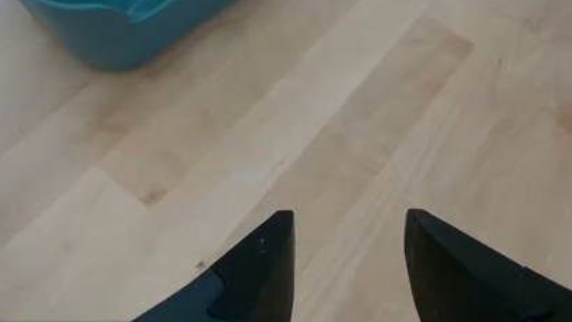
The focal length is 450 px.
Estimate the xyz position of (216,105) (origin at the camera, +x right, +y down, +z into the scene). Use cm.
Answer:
(-4.7, -3.7, 30.3)

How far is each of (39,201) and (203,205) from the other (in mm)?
96

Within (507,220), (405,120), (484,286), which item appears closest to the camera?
(484,286)

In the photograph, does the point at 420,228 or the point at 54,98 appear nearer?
the point at 420,228

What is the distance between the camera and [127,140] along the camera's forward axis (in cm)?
28.8

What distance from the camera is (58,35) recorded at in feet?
0.905

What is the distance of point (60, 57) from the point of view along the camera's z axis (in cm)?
31.1

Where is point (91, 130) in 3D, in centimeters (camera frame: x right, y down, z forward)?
(-12.4, -1.9, 29.0)

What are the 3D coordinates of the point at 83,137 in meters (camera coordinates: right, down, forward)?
(-0.128, -0.015, 0.287)

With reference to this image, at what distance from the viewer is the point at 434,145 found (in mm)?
302

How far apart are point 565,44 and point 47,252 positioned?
0.397m

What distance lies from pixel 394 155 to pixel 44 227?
8.57 inches

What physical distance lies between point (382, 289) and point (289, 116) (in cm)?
12.6

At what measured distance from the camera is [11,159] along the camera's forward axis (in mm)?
278

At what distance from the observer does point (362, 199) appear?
0.925 feet

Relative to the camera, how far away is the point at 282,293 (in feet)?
0.281

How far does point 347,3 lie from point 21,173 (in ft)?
0.844

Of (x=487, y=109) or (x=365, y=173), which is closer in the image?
(x=365, y=173)

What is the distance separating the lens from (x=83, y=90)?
11.87 inches

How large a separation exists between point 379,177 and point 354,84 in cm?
7.2

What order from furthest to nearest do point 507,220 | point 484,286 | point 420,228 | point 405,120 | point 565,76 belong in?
point 565,76 → point 405,120 → point 507,220 → point 420,228 → point 484,286

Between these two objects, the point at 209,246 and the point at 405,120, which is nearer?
the point at 209,246

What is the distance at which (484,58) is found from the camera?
33.6cm
